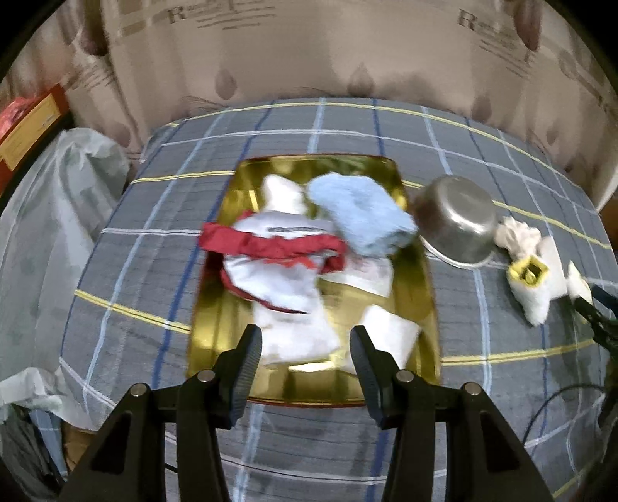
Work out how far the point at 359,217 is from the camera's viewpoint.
roughly 19.0 centimeters
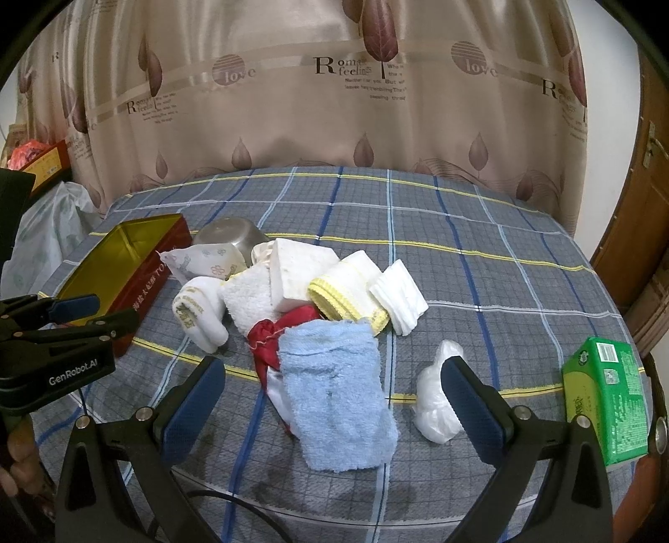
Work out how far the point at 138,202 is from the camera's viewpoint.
roughly 53.1 centimeters
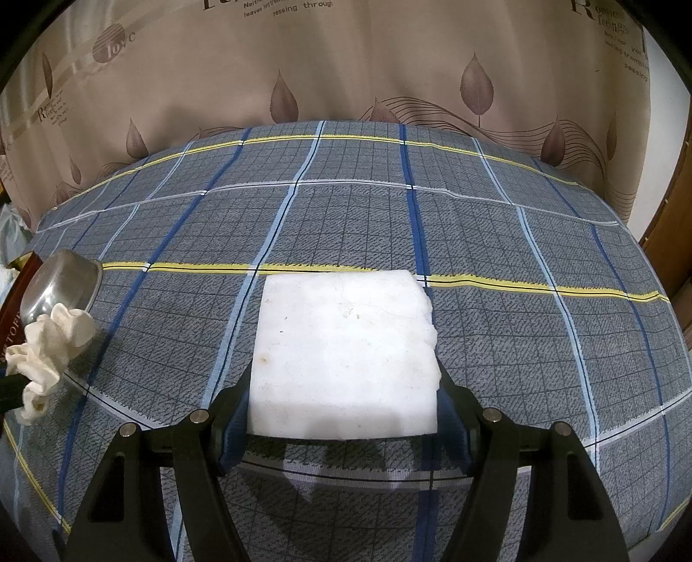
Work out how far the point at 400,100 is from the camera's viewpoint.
roughly 28.2 centimeters
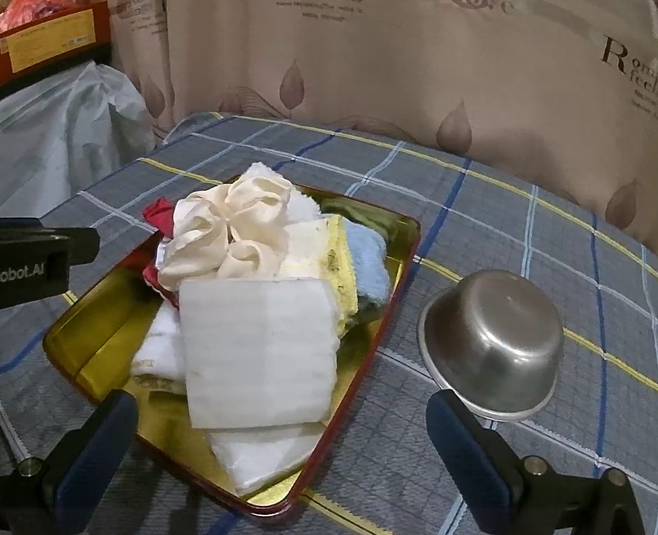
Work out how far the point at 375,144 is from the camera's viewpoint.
roughly 49.4 centimeters
